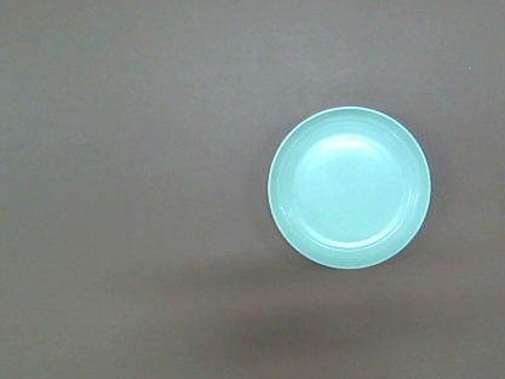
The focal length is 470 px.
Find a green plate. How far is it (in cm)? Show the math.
Position in the image: (349, 188)
Endpoints: (268, 188), (430, 188)
Span in the image = 430 - 268 = 162 px
True span ≈ 19.7 cm
Distance from the camera = focal length · true span / span in the image = 470 · 19.7 / 162 = 57.2 cm
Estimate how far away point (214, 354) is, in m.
0.62
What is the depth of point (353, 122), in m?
0.57
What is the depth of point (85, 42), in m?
0.56
